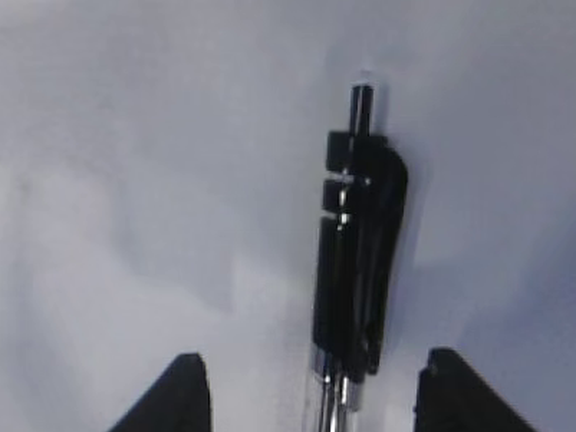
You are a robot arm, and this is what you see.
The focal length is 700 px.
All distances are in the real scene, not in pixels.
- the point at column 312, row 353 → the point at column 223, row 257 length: 2.8 cm.
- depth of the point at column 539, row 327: 14.0 cm.
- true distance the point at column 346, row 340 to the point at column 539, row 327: 3.9 cm.
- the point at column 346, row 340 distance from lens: 13.7 cm.
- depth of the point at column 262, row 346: 15.3 cm.
